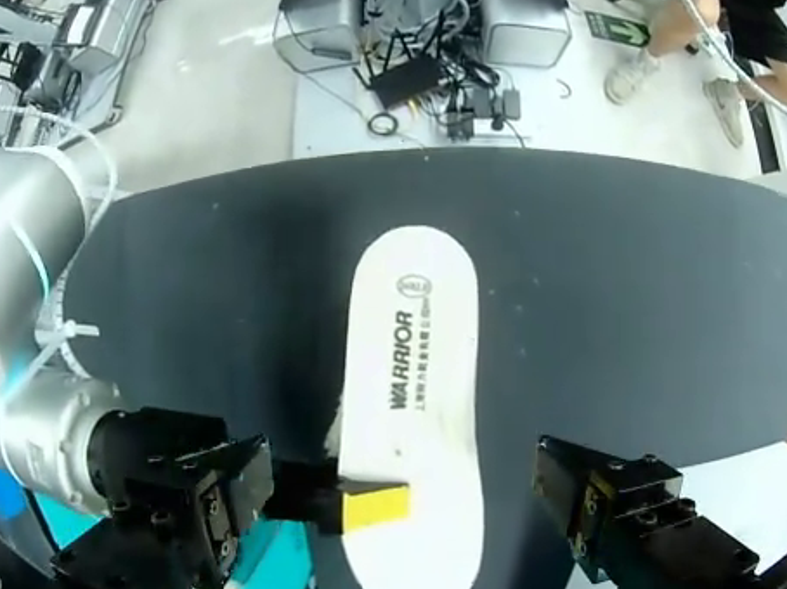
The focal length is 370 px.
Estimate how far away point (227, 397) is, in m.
0.38
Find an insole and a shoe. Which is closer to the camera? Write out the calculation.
Insole: at (408, 409), depth: about 18.6 cm
Shoe: at (626, 77), depth: about 86.2 cm
Comparison: 18.6 < 86.2
Answer: insole
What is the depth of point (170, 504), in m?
0.06
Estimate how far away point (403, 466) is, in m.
0.18
